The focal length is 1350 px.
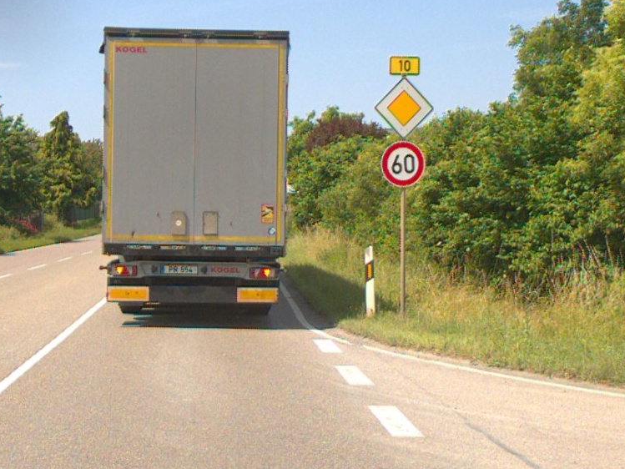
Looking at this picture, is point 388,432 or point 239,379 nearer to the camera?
point 388,432

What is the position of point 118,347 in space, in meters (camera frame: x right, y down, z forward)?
(-2.28, 1.26, 15.63)

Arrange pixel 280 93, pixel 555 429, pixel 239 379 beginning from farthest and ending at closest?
pixel 280 93 → pixel 239 379 → pixel 555 429

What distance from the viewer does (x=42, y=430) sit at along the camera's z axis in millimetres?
9738

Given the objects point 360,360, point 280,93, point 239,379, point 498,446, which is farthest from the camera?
point 280,93

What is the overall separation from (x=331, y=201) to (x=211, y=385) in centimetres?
3658

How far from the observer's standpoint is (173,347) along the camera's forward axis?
51.6 feet

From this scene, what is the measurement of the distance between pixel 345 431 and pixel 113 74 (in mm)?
9035

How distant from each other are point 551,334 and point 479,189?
10297 mm

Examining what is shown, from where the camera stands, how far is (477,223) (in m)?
27.0

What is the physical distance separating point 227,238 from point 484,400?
7.09 meters

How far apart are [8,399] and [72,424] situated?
1402mm

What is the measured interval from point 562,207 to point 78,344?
10350mm

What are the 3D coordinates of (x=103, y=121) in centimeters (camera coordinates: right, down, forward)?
(-279, -144, 1788)

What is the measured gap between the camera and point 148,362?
560 inches

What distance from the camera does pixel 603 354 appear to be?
43.4ft

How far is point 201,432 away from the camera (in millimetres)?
9631

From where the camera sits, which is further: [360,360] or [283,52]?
[283,52]

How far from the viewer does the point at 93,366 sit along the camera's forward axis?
1375 centimetres

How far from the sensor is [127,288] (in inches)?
712

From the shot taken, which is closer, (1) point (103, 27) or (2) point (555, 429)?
(2) point (555, 429)

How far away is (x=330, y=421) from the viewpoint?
10290 millimetres

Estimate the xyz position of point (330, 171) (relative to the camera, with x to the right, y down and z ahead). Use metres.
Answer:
(0.69, -2.50, 55.95)
